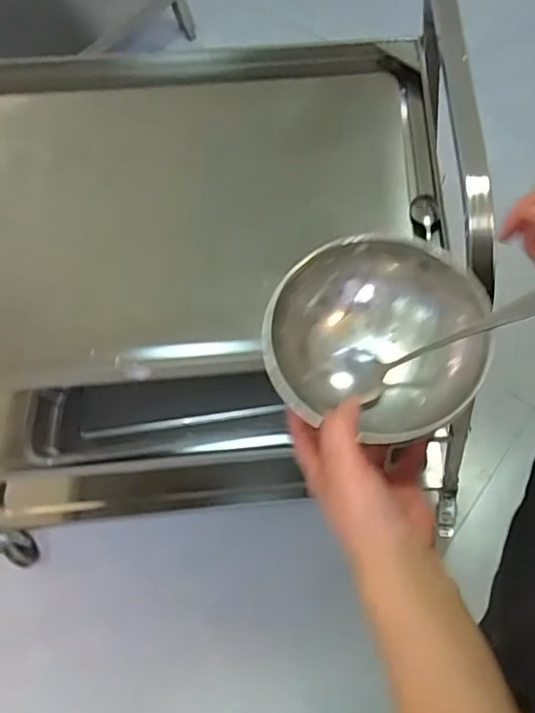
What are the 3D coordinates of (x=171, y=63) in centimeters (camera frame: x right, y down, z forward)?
(-11.0, -41.7, 92.6)

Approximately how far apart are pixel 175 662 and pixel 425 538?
1184mm

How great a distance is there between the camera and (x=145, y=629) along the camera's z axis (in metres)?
1.363

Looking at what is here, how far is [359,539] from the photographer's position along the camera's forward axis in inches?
13.00

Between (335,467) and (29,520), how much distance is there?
1074 mm

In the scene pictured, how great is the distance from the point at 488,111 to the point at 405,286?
64.60 inches

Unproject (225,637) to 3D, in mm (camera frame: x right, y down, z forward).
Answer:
(-62, 621, 1333)

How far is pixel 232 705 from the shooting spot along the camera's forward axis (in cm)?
128.8

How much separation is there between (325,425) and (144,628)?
1184mm

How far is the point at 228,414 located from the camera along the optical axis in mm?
984

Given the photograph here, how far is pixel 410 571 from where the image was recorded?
12.40 inches

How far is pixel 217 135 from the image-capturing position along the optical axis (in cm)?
88.4

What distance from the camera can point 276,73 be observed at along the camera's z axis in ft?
2.951

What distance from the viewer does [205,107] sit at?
2.935ft

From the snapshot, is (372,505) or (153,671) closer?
(372,505)

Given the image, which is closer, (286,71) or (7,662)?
(286,71)

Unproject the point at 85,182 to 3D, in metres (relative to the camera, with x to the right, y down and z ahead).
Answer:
(-0.218, -0.234, 0.908)

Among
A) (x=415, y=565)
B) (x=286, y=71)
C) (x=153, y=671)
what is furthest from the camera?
(x=153, y=671)

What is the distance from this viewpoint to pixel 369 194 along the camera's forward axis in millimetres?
854

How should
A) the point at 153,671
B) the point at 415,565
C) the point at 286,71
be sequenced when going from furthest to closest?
1. the point at 153,671
2. the point at 286,71
3. the point at 415,565

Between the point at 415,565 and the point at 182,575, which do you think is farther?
the point at 182,575

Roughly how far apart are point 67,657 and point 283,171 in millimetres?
1103

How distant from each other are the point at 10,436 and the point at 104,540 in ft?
1.499
